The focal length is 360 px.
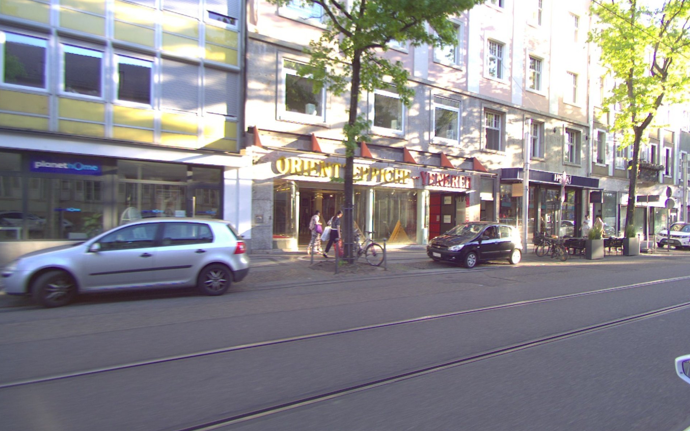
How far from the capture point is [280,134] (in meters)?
13.7

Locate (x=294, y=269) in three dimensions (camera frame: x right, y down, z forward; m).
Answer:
(-1.39, 1.42, 9.79)

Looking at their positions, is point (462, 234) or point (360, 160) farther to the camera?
point (360, 160)

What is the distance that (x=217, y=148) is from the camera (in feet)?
41.0

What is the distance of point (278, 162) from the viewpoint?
13595mm

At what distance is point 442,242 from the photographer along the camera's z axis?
1191cm

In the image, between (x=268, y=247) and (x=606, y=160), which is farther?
(x=606, y=160)

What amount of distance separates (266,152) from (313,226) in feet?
10.5

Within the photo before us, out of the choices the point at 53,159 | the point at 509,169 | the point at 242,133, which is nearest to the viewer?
the point at 53,159

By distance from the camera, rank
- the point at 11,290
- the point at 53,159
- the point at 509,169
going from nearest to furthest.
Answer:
the point at 11,290, the point at 53,159, the point at 509,169

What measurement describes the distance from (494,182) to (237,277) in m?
16.7

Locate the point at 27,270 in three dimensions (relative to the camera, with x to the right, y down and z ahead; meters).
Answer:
(-5.14, 0.86, 5.80)

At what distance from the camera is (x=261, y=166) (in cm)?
1335

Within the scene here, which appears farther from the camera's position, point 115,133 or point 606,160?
point 606,160

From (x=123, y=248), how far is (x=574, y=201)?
2662 centimetres

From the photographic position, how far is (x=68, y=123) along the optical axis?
10502mm

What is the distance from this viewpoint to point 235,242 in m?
7.19

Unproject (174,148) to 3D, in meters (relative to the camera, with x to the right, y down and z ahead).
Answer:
(-5.53, -2.09, 11.61)

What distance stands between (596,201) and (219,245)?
29.4 m

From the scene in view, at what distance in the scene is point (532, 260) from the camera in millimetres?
13222

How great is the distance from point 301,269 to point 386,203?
14229mm

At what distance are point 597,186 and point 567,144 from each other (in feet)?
10.7

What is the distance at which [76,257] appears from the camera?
20.1ft
